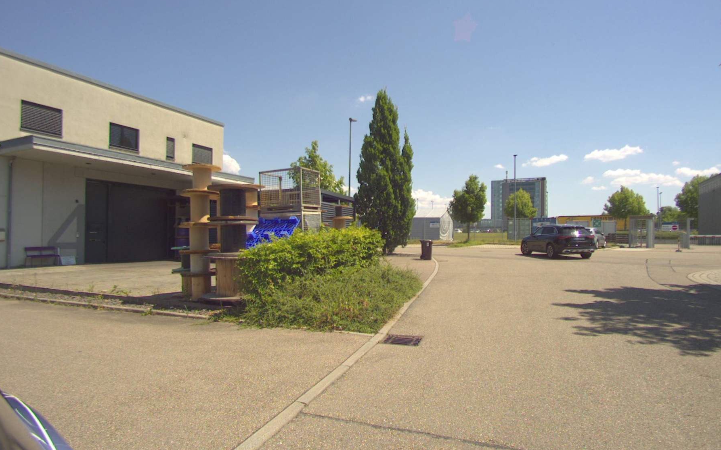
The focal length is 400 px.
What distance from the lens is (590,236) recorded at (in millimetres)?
18275

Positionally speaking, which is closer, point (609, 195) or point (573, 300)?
point (573, 300)

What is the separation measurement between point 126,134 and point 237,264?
1907 cm

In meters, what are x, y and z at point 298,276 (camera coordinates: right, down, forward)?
(-1.13, 0.93, 7.39)

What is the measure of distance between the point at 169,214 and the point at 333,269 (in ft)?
63.9

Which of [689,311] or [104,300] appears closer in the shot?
[689,311]

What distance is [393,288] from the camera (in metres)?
7.41

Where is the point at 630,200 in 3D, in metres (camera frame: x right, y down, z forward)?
(48.62, -4.25, 72.50)

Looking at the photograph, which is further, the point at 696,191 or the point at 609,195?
the point at 609,195

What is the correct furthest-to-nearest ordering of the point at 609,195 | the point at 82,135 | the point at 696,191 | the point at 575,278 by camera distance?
1. the point at 609,195
2. the point at 696,191
3. the point at 82,135
4. the point at 575,278

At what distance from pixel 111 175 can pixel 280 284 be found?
18628mm

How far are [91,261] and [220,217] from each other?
1556cm

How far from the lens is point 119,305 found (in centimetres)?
846

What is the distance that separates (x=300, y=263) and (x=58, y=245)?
1758 centimetres

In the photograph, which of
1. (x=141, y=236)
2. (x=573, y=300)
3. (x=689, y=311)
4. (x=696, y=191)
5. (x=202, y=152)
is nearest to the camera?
(x=689, y=311)

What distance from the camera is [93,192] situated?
20783mm

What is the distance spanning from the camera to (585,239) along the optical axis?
18.2 meters

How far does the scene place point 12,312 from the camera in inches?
321

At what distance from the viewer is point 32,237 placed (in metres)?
18.0

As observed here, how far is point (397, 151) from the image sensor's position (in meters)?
22.3

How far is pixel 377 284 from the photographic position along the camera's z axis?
24.6 ft

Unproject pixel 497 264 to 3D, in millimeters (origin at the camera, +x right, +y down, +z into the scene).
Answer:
(5308, 1493, 15534)

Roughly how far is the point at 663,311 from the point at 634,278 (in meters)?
4.60
